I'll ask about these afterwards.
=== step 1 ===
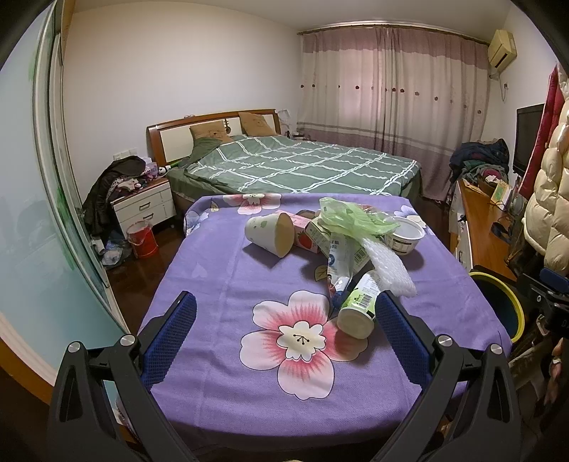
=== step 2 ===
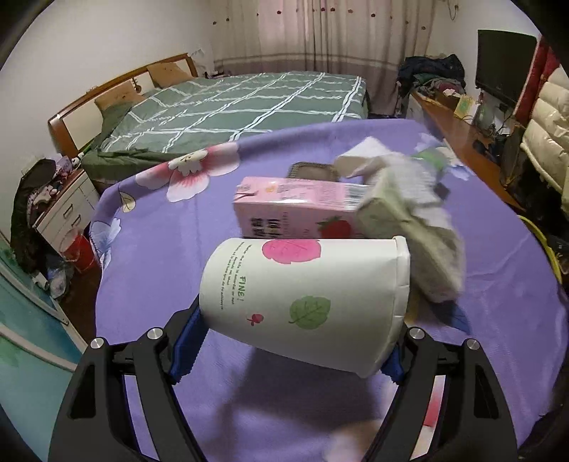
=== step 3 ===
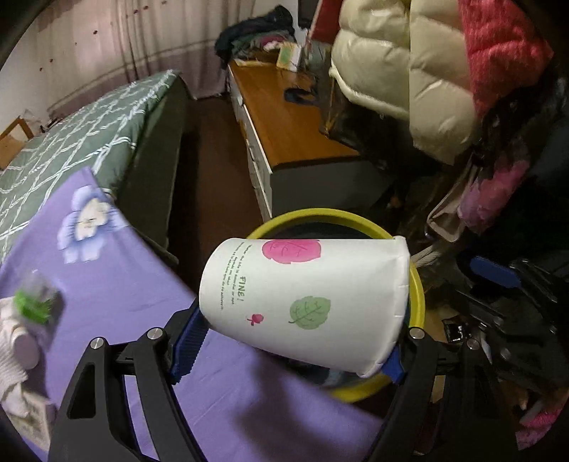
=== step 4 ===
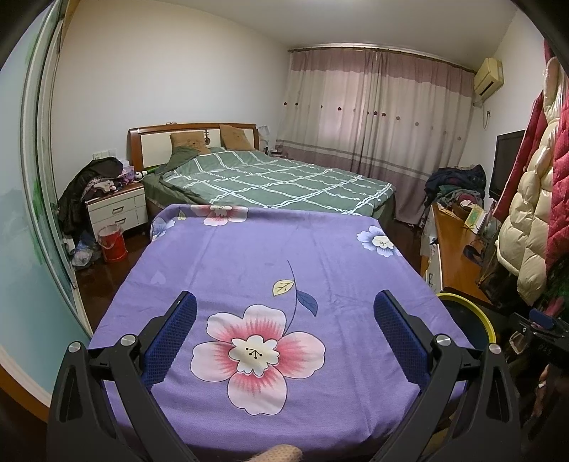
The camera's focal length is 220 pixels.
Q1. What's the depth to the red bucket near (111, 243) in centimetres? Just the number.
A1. 134.1

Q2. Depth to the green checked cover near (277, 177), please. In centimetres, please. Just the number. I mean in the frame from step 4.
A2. 184.7

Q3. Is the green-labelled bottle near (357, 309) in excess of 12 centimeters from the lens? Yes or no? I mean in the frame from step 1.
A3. yes

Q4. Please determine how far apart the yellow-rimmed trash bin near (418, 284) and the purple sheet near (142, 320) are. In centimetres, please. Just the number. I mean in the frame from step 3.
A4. 29.8

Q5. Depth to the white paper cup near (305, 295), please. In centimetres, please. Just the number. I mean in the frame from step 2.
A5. 7.2

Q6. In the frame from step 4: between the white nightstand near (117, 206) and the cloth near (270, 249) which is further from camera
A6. white nightstand

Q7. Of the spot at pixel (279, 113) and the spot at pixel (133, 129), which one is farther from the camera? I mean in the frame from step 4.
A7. spot at pixel (279, 113)

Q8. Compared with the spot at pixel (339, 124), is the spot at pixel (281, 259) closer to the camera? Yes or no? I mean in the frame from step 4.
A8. yes

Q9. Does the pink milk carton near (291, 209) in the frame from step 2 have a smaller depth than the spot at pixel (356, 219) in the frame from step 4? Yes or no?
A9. yes

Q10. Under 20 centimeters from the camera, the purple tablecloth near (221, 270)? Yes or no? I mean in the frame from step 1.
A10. no

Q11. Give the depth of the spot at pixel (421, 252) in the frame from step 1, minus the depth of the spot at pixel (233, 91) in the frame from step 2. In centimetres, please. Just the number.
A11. -99.1

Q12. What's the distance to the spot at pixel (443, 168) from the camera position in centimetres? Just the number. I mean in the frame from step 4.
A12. 199.3

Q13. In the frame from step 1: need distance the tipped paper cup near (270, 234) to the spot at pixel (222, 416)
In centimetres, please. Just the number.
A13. 30.4

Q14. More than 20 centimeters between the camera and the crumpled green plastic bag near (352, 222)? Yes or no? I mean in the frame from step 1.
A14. yes

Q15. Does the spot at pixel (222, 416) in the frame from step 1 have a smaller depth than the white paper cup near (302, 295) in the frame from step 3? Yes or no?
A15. no

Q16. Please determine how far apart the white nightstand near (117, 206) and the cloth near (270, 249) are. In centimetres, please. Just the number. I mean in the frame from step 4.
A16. 172.7

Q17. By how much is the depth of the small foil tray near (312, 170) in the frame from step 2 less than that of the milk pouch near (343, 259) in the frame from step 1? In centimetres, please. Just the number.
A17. 8.6

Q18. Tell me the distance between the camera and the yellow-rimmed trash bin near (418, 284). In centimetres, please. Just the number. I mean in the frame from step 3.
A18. 22.6

